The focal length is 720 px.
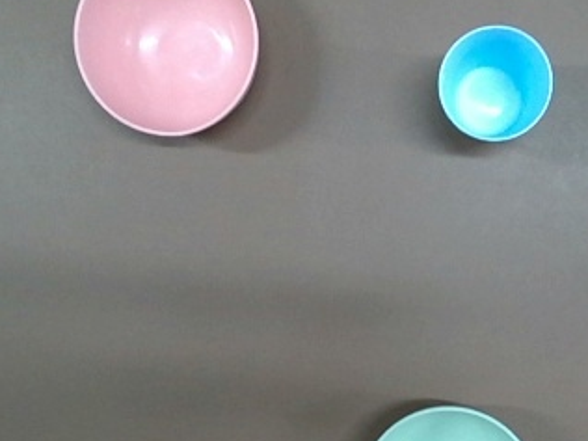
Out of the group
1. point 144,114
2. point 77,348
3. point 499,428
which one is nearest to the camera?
point 499,428

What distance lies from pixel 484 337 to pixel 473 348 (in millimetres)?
13

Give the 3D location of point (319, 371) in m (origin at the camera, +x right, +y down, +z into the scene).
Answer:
(0.021, 0.124, 0.591)

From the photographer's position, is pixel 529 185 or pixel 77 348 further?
pixel 77 348

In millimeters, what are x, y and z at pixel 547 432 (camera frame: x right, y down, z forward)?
(207, 173, 552)

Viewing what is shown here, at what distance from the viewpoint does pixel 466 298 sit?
1.852 feet

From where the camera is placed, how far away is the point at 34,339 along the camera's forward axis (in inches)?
25.23

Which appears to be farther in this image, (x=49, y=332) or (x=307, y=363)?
(x=49, y=332)

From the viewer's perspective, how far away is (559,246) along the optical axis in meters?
0.548

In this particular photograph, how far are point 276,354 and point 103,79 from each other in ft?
0.815

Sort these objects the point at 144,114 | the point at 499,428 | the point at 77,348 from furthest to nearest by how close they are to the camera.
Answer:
the point at 77,348, the point at 144,114, the point at 499,428

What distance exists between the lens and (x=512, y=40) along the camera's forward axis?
516mm

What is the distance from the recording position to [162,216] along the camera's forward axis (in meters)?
0.615

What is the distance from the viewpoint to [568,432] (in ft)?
1.800

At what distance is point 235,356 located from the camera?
23.84 inches

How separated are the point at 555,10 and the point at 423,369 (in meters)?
0.299

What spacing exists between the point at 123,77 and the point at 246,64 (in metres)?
0.096

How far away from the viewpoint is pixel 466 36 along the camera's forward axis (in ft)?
1.703

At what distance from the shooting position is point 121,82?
592 millimetres

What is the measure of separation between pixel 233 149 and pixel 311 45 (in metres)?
0.102

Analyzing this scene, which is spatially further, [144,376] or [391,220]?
[144,376]

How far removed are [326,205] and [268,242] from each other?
0.056 meters

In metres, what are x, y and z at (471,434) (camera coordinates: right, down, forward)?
(0.143, 0.173, 0.557)
